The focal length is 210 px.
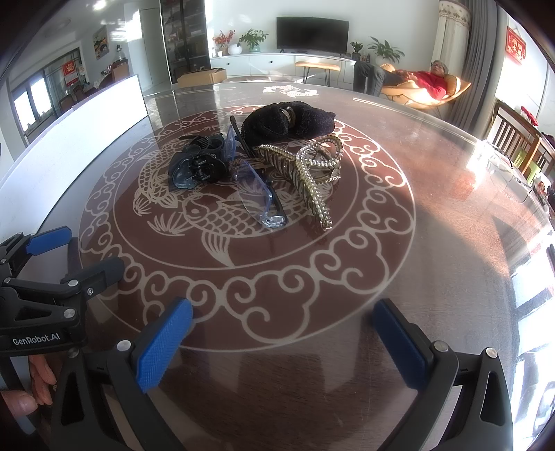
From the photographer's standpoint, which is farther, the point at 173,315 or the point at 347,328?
the point at 347,328

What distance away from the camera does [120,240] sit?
140 mm

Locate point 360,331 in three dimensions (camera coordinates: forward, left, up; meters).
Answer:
(0.105, -0.044, -0.052)

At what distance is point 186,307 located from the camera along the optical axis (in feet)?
0.333

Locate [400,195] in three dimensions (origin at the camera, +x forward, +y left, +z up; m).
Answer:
(0.170, -0.108, 0.039)

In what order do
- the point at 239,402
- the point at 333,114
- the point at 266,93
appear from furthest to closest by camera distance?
the point at 266,93, the point at 333,114, the point at 239,402

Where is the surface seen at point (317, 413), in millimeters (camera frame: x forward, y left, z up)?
(79, -18, -88)

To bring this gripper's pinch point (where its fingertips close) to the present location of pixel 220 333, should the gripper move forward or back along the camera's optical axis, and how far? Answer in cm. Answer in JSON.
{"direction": "back", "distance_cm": 2.5}

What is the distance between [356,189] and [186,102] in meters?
0.389

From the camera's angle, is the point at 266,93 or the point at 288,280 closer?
the point at 288,280

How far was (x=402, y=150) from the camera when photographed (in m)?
0.221

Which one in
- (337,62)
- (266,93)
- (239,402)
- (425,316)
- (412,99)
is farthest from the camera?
(337,62)

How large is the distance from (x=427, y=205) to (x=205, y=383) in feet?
0.718

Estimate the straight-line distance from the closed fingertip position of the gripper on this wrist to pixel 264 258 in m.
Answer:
0.027

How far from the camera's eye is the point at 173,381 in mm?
86

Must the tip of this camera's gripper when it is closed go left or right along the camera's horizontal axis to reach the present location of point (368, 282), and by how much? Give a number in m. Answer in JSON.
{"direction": "right", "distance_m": 0.052}

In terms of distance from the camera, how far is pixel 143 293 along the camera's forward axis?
0.379 ft

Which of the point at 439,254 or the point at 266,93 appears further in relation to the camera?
the point at 266,93

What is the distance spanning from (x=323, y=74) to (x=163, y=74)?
311.4 centimetres

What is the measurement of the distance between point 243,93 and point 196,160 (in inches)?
11.50

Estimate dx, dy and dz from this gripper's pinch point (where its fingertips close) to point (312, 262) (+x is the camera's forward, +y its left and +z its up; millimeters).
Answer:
(1, -18, 21)

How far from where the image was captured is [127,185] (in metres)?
0.183

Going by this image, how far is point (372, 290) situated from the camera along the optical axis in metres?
0.119

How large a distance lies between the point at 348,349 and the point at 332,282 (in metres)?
0.041

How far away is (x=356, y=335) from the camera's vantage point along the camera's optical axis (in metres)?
0.104

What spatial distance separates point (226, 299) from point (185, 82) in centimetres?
313.5

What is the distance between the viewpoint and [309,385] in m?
0.088
